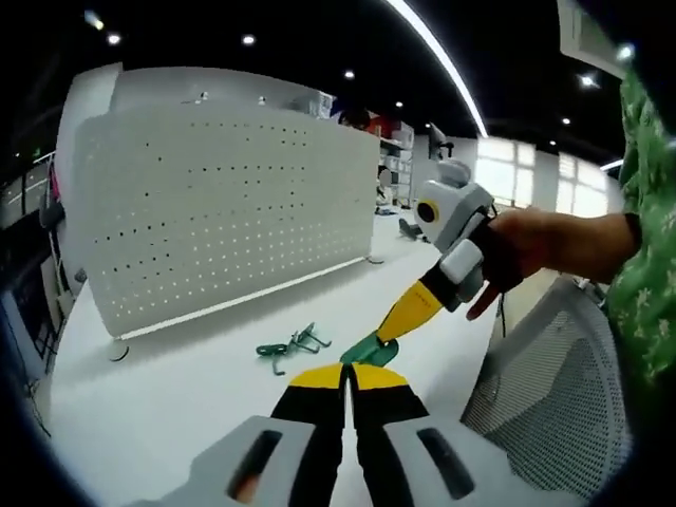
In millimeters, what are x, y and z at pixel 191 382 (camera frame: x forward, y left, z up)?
(207, 198, -162)

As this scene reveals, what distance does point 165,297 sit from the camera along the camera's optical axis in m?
0.286

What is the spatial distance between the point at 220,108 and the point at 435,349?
1.729 feet

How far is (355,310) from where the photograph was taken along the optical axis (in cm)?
41.5

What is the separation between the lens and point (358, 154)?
1.761ft

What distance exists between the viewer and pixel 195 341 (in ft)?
0.921

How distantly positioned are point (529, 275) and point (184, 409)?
16.60 inches

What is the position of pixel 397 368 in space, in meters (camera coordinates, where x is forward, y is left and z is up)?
(0.278, -0.075, -0.152)

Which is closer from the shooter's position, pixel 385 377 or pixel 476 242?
pixel 385 377

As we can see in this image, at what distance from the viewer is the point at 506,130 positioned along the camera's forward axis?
139.91 inches

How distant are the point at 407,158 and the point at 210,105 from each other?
16.290ft

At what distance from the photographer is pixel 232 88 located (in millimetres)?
1968

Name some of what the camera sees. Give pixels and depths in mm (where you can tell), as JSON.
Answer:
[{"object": "perforated mounting plate", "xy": [223, 211], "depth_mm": 336}, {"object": "white bench", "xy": [158, 402]}]

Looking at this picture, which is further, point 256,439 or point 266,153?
point 266,153

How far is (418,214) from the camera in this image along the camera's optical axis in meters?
0.224

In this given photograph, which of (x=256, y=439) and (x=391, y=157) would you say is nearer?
(x=256, y=439)

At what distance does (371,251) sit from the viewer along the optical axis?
753 millimetres

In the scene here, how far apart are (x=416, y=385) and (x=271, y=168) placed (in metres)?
0.426
